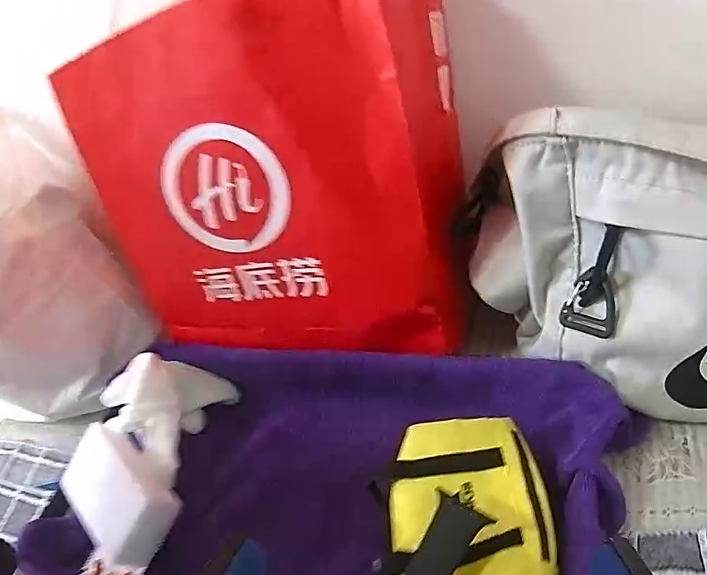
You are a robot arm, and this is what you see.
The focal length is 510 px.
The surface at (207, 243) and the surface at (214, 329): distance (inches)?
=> 3.0 inches
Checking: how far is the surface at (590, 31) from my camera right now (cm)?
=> 29.0 centimeters
